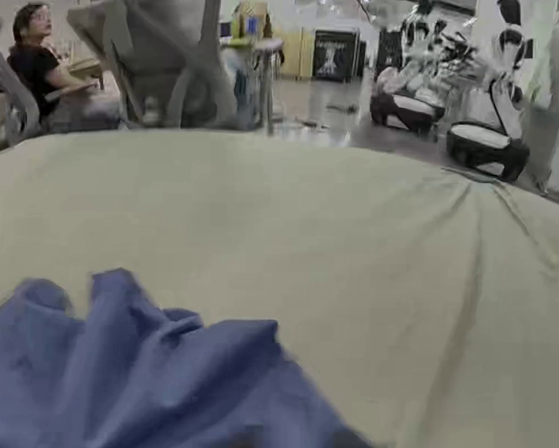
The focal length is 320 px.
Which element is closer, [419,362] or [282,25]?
[419,362]

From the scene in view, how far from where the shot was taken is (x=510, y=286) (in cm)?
31.0

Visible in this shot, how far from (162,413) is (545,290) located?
0.440 m

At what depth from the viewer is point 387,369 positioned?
8.53 inches

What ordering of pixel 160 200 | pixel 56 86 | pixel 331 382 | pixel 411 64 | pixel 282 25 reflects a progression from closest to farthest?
pixel 331 382 < pixel 160 200 < pixel 56 86 < pixel 411 64 < pixel 282 25

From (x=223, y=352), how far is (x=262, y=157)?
51.2 centimetres

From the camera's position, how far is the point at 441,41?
2.601 meters

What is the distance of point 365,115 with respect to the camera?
12.310ft

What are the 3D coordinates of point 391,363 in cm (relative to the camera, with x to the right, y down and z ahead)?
(8.9, 10.8, 22.2)

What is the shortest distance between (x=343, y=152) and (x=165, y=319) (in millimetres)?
571

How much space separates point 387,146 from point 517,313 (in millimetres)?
2557

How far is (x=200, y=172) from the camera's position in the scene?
56.8 centimetres

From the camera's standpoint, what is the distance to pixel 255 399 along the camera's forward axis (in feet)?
0.537

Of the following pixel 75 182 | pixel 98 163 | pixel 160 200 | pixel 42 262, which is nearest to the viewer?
pixel 42 262

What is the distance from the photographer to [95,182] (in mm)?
552

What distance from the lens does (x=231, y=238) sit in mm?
376

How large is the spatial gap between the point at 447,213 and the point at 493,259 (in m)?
0.124

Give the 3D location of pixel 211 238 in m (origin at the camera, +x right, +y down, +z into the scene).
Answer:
(-0.081, 0.016, 0.374)

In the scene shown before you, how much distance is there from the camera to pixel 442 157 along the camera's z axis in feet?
8.226

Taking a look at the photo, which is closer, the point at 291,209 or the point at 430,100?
the point at 291,209

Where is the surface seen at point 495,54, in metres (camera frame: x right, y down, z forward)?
(1.594, -1.414, 1.878)

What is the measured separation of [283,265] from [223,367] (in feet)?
0.564

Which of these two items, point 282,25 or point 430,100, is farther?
point 282,25
